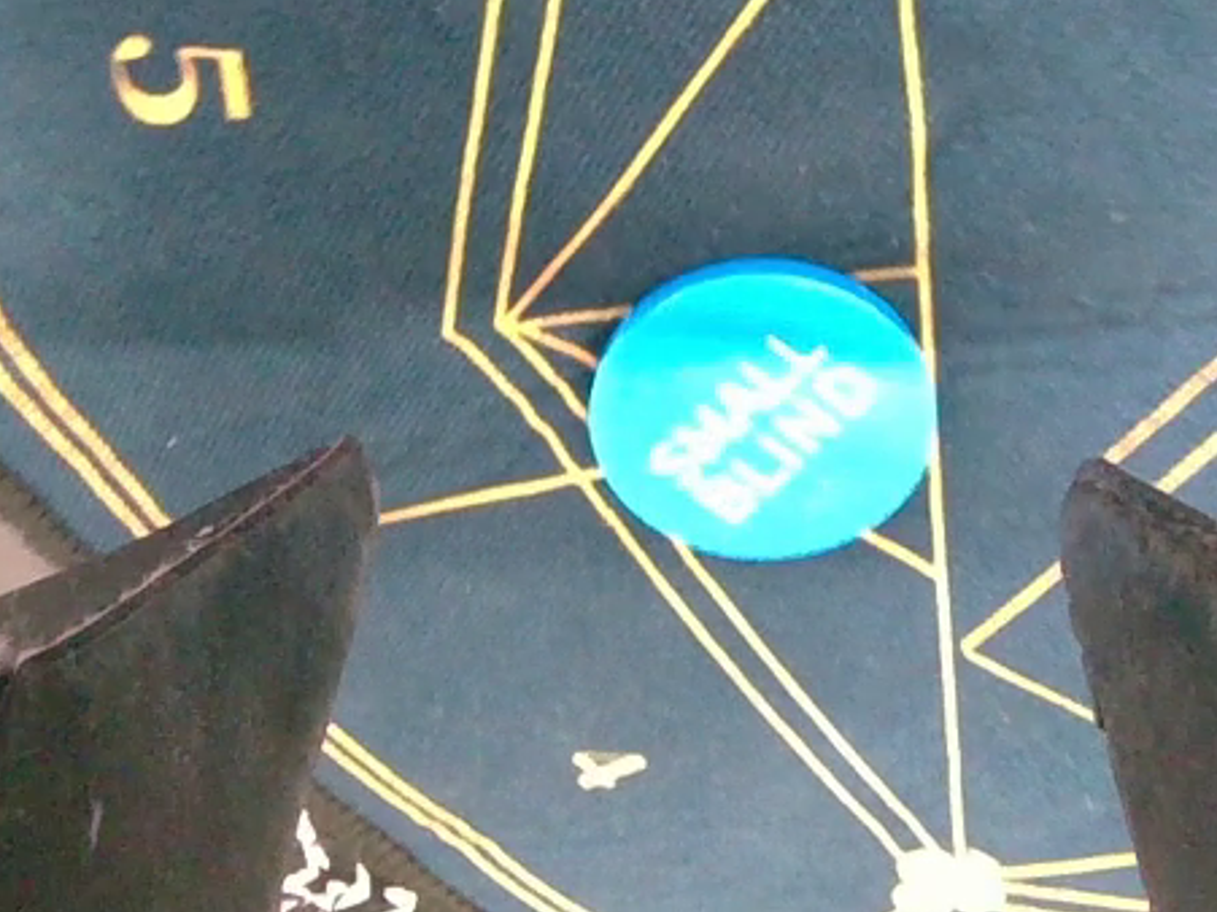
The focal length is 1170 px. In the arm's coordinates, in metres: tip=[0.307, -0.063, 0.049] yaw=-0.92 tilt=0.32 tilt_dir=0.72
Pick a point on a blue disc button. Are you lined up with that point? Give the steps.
Blue disc button: at (759, 392)
Where the gripper would land: (713, 384)
Gap right in the picture ≈ 0.007 m
Gap up in the picture ≈ -0.001 m
Picture right, in the arm's axes = (cos(yaw), sin(yaw)) = (cos(-0.92), sin(-0.92)) = (0.606, -0.796)
Picture up, in the arm's axes = (-sin(yaw), cos(yaw)) = (0.796, 0.606)
Move = gap right * picture right + gap up * picture up = 0.007 * (0.606, -0.796) + (-0.001) * (0.796, 0.606) = (0.003, -0.006) m
New position = tip + move = (0.307, -0.063) + (0.003, -0.006) = (0.310, -0.069) m
Length of the move = sqrt(0.003^2 + (-0.006)^2) = 0.007 m
Lined up (within 0.02 m)? 0.007 < 0.02, so yes
